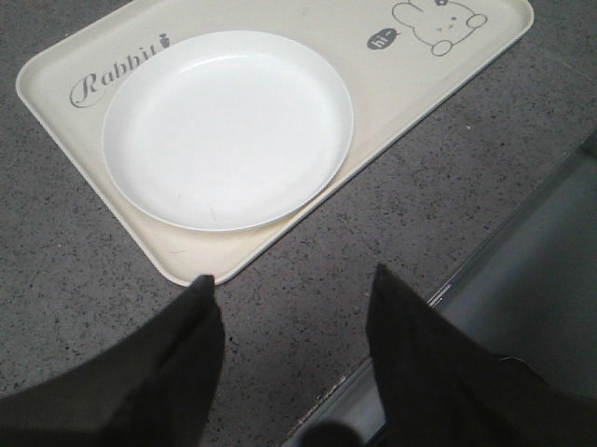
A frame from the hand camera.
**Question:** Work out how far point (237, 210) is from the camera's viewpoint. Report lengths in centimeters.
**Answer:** 31.8

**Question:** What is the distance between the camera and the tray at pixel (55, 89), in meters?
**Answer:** 0.382

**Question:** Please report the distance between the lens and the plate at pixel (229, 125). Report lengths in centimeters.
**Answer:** 35.5

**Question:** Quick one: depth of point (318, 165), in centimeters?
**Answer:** 33.1

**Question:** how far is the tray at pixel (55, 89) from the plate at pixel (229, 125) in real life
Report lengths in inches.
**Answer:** 6.1

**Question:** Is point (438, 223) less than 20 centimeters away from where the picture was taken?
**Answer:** Nope

